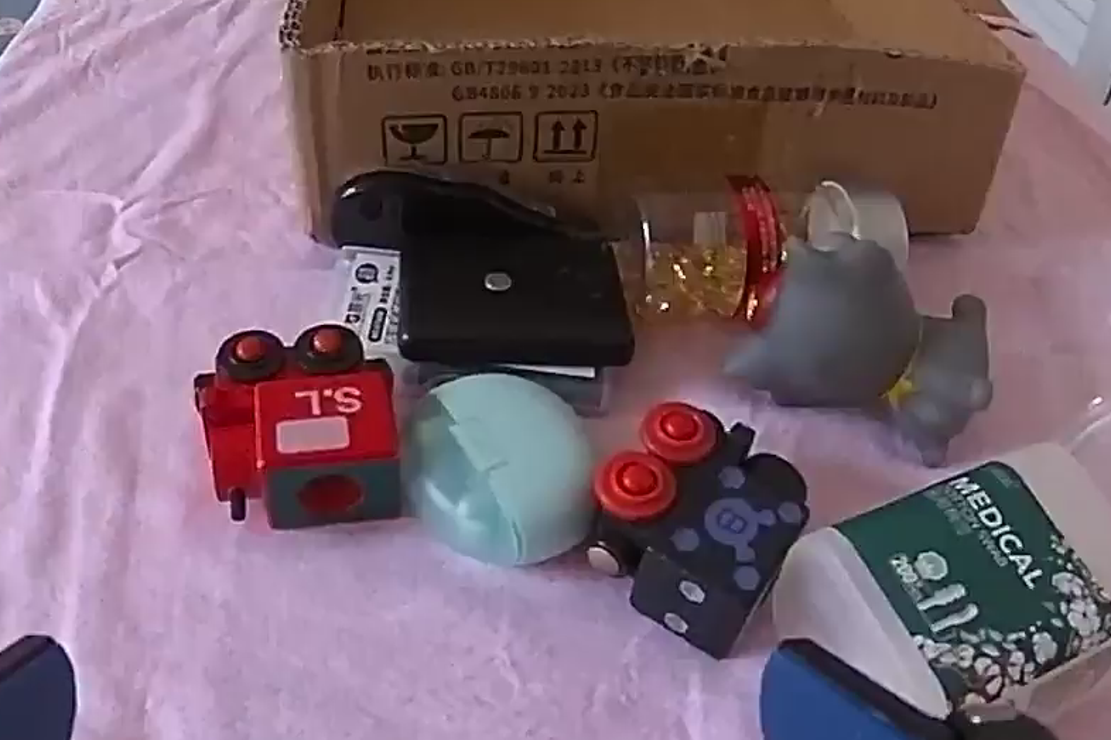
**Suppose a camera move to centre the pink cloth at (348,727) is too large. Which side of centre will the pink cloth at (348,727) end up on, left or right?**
Right

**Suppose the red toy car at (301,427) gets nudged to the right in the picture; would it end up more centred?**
Yes

